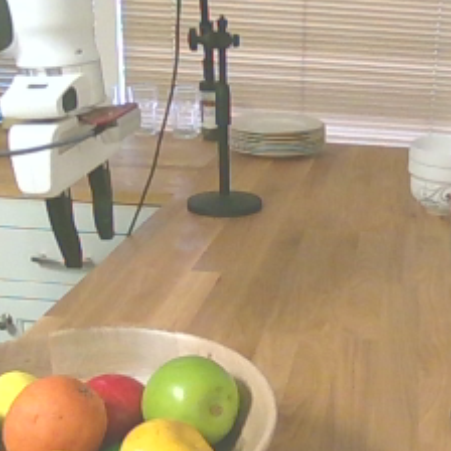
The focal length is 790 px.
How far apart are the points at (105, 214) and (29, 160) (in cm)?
17.5
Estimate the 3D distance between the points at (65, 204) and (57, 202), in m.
0.009
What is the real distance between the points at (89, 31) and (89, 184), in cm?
19.6
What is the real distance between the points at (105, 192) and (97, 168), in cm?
3.2
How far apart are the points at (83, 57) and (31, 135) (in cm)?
10.5
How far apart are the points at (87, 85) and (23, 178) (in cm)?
12.1
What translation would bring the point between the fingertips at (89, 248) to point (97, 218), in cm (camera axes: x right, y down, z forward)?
0.1, -3.7, 2.9
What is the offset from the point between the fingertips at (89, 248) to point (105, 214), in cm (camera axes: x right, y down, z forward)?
1.1, -4.2, 2.6
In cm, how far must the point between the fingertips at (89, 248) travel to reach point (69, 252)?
5.2
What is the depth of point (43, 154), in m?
0.80
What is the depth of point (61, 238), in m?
0.89
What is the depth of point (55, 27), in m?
0.81
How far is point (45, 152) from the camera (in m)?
0.80
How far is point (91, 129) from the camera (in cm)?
91.3
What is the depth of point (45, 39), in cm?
81.9
